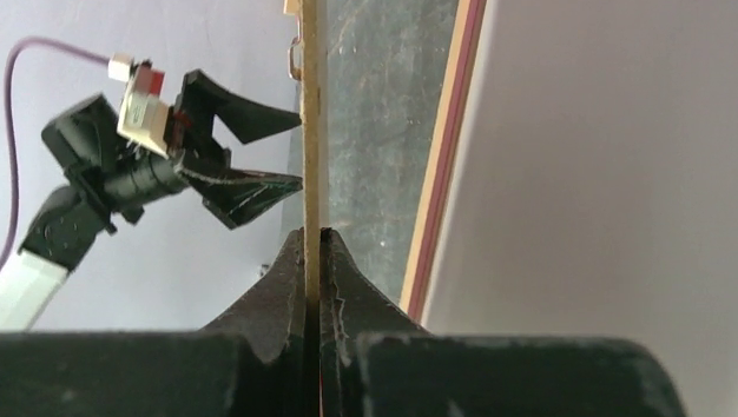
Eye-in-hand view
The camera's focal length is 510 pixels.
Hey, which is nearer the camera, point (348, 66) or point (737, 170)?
point (737, 170)
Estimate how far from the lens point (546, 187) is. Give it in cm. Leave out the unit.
34.9
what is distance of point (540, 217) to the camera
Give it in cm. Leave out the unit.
35.2
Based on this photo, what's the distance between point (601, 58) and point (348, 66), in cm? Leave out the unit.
38.8
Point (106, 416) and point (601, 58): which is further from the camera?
point (601, 58)
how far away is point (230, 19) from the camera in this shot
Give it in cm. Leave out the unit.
85.3
